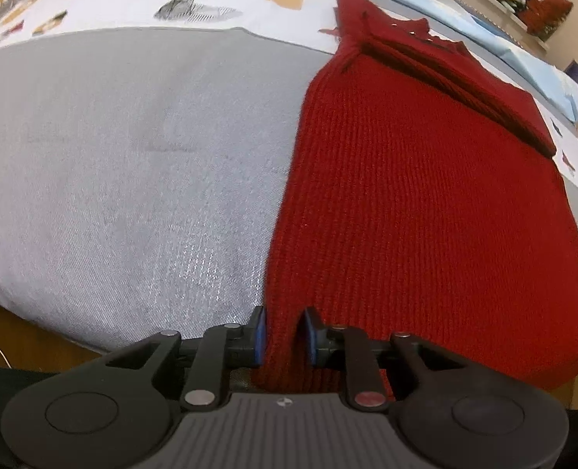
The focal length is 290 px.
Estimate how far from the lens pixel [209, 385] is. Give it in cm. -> 6.4 centimeters.
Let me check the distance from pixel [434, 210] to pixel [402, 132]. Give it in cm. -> 8.7 centimeters.
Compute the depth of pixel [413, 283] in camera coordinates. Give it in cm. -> 18.8 centimeters.
